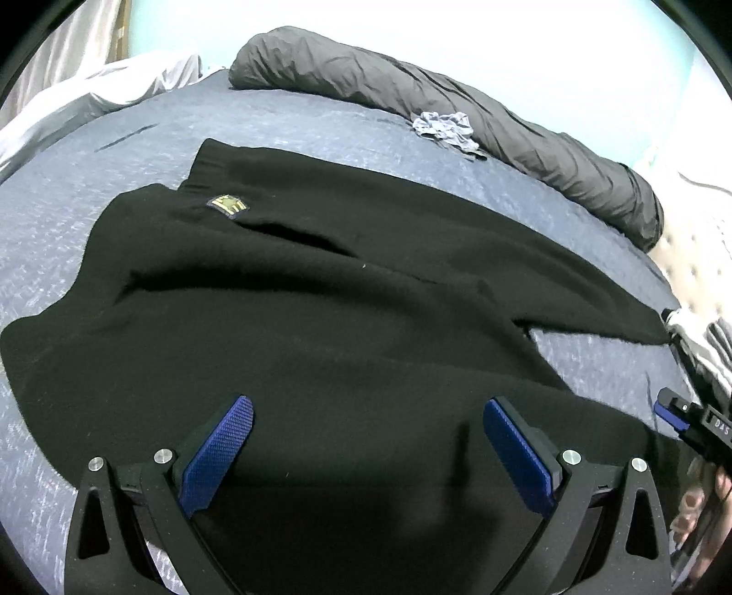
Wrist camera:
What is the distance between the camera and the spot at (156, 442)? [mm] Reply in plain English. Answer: Seen from the camera, the spot at (156, 442) lies at a depth of 93 mm.
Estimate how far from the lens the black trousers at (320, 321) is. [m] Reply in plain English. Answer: Relative to the camera, the black trousers at (320, 321) sits at a depth of 0.165 m.
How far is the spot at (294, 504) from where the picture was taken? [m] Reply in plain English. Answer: The estimated depth of the spot at (294, 504) from the camera is 0.097 m.
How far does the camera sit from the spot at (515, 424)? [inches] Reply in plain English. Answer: In this image, the depth of the spot at (515, 424) is roughly 3.4 in.
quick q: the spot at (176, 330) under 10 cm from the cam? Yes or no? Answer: no
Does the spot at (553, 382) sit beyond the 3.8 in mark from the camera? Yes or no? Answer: yes
